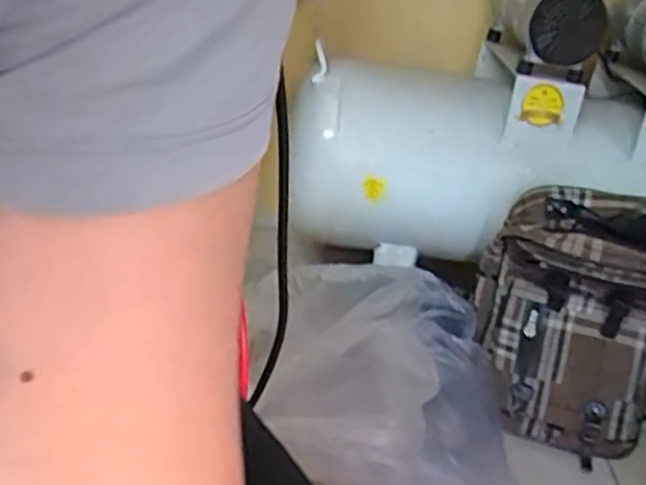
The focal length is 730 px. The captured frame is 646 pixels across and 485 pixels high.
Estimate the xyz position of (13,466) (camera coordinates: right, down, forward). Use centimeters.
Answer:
(-8.7, 6.3, 21.3)

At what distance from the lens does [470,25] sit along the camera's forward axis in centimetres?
127.4

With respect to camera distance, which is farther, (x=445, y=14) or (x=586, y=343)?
(x=445, y=14)

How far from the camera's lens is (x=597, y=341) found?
1.095 m

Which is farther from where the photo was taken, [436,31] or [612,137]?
[436,31]

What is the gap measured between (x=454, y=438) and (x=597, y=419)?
259mm

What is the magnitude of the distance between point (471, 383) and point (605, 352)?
0.743 feet

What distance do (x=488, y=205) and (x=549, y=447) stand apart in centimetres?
39.8

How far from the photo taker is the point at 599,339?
109.3 cm

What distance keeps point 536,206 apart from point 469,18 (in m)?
0.391

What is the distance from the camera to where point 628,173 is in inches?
44.41

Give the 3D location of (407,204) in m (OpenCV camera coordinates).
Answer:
(0.145, -0.066, 1.248)

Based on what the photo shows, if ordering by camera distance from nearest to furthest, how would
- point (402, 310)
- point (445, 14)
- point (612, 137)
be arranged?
point (402, 310), point (612, 137), point (445, 14)

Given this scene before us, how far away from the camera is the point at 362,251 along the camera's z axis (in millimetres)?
1277

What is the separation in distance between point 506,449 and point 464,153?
0.477 metres

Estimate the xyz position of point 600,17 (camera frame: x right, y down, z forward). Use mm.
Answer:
(382, -310, 987)

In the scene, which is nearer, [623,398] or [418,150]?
[623,398]

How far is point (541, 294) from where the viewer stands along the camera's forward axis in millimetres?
1104

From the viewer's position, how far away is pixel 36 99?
0.610ft

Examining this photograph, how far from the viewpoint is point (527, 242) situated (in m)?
1.035

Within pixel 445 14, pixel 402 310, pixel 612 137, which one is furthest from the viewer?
pixel 445 14

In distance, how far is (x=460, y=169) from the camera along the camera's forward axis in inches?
47.56
